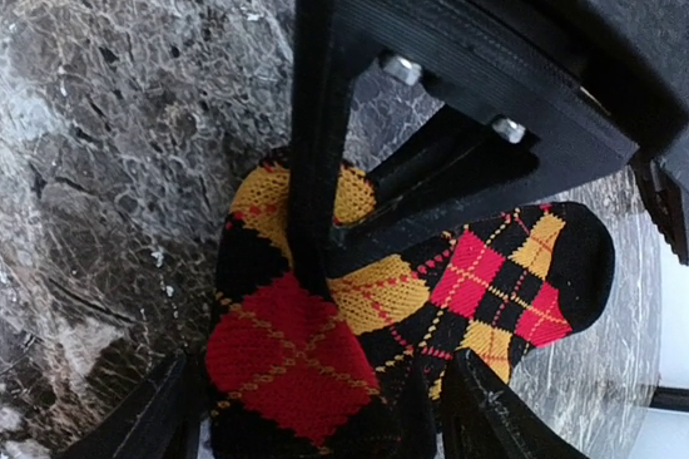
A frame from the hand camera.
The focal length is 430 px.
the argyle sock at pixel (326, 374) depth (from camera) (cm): 8.0
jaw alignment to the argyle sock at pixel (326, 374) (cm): right by 0.2, then up by 1.6
